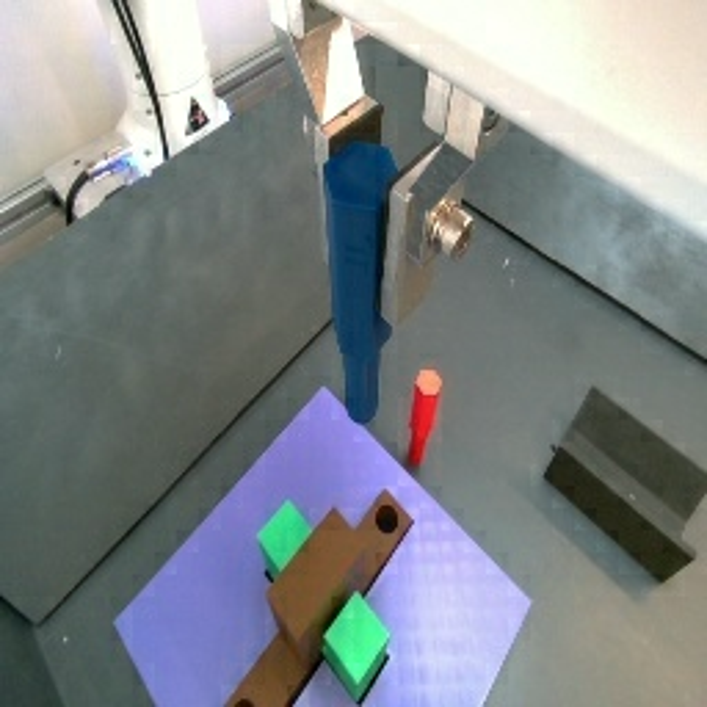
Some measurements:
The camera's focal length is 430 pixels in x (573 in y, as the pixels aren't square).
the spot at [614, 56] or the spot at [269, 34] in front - The spot at [614, 56]
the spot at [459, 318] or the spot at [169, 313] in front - The spot at [169, 313]
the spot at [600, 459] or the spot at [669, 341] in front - The spot at [600, 459]
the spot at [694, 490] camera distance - 40.7 centimeters
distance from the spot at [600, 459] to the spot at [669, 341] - 18.5 centimeters
